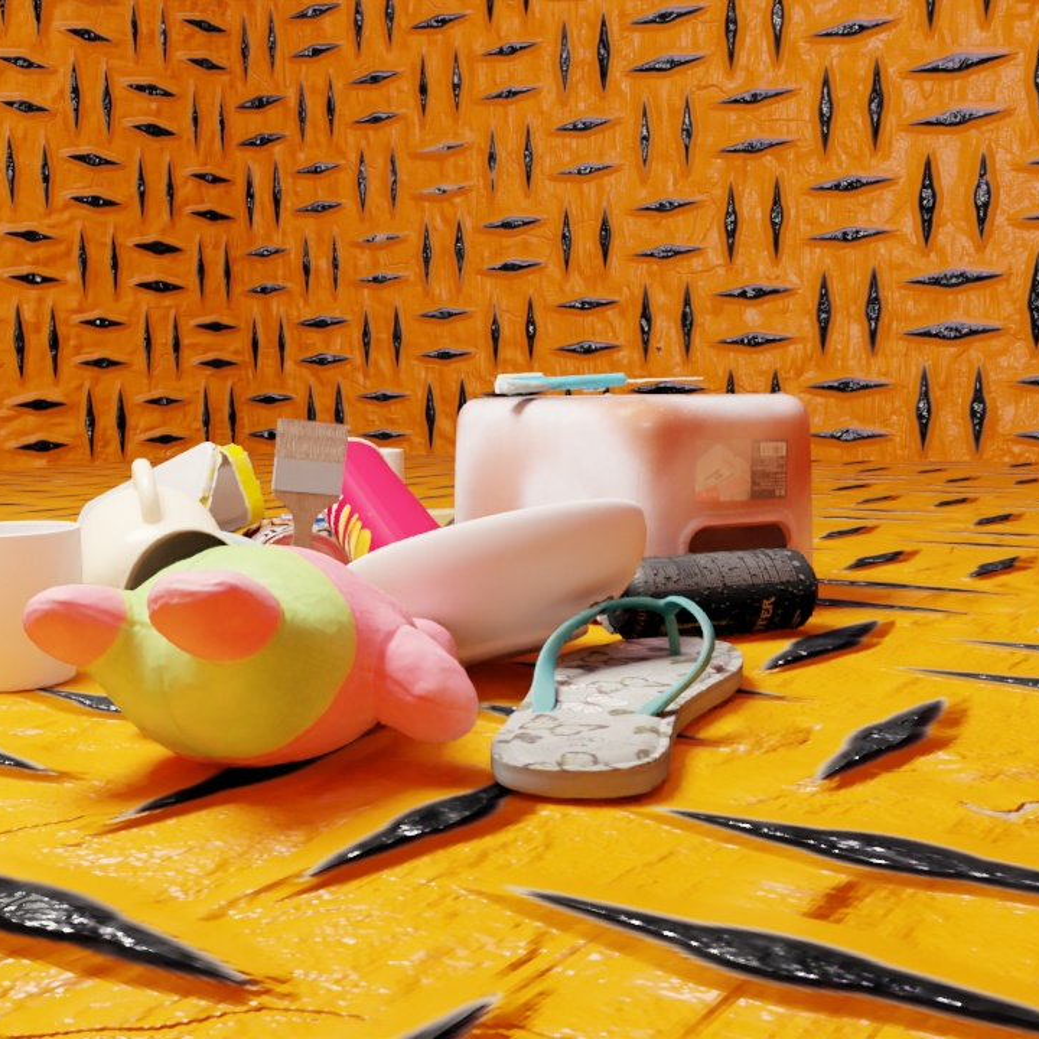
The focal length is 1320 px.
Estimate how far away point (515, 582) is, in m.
0.711
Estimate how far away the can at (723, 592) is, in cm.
83.8
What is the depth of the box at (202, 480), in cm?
100.2
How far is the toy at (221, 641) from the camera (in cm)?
59.7
